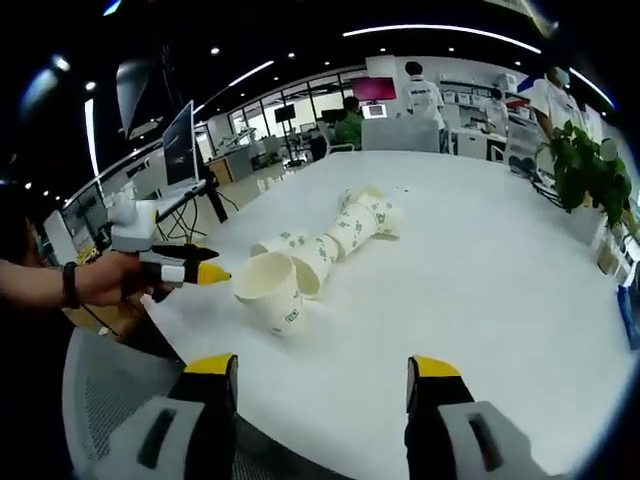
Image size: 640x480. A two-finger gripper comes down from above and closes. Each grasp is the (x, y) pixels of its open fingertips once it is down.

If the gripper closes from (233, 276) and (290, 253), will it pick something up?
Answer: No

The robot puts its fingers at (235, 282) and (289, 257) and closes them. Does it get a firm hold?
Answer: No

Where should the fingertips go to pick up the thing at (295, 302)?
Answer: [[239, 309], [303, 276]]

